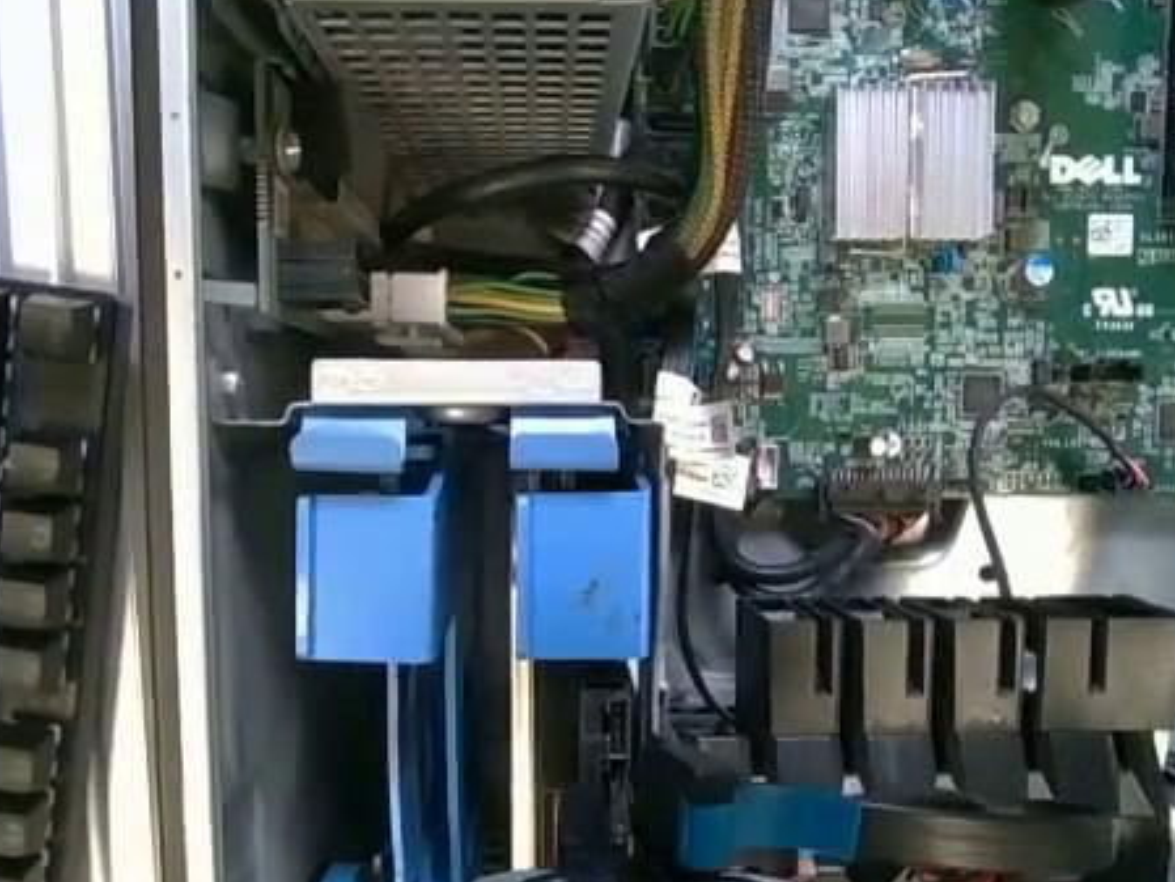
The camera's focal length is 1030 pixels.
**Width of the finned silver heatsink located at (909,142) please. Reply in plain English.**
4.3 cm or so.

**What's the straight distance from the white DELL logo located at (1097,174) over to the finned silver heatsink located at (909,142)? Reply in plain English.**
Estimated: 5.8 cm.

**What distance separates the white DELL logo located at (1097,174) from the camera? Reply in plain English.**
The camera is 29.1 cm from the white DELL logo located at (1097,174).

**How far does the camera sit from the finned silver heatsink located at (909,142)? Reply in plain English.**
Roughly 28.2 cm.

